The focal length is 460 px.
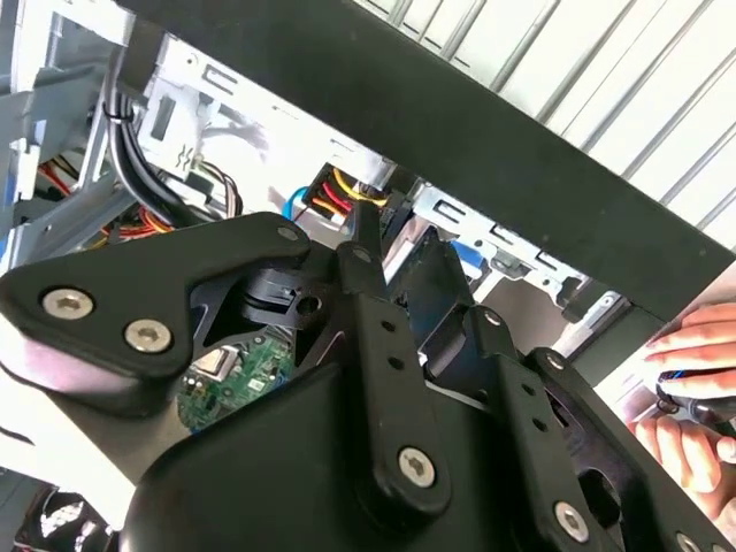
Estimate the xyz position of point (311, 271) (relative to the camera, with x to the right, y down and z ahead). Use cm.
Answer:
(-1.4, 0.0, 11.4)

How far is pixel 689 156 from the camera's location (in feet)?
1.062

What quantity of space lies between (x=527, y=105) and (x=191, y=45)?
237 mm

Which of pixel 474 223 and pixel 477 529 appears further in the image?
pixel 474 223

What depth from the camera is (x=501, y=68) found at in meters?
0.296

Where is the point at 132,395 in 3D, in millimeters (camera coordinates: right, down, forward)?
(-33, 17, 64)

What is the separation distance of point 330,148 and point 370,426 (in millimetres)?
113

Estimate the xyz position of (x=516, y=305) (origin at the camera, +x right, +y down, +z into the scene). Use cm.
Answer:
(9.2, 2.0, 27.9)

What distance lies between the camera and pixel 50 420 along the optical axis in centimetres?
6.5

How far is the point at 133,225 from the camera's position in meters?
0.319

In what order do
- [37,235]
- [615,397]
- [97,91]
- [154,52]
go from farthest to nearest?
[615,397] > [97,91] > [37,235] > [154,52]

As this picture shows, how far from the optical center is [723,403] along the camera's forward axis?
14.83 inches

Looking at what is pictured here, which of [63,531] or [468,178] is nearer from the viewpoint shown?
[468,178]

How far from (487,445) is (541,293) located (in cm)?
18.6

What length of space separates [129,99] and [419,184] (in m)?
0.123

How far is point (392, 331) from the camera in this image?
0.302 feet

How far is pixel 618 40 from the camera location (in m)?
0.288

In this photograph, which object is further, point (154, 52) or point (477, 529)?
point (154, 52)

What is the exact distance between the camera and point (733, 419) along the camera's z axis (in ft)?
1.245

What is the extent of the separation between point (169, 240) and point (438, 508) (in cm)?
6.8

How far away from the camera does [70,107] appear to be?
10.76 inches

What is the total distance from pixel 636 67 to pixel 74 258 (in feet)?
1.124

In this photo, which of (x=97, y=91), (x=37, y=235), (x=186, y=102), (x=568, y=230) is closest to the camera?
(x=568, y=230)
